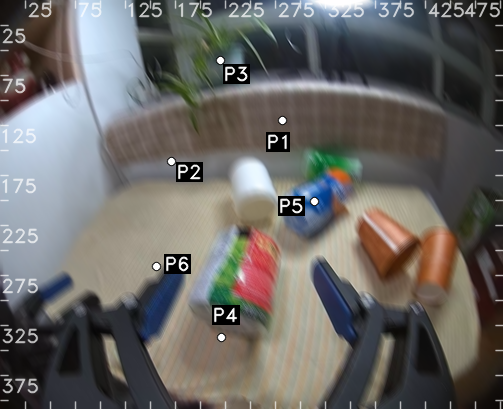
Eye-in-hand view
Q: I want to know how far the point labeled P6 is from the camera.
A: 10.8 inches.
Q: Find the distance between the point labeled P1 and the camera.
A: 13.8 inches.
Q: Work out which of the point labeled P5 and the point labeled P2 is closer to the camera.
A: The point labeled P5.
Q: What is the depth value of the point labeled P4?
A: 7.3 inches.
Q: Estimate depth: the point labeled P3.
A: 14.9 inches.
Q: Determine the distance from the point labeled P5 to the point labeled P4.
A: 8.3 inches.
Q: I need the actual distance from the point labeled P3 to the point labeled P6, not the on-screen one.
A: 19.0 inches.
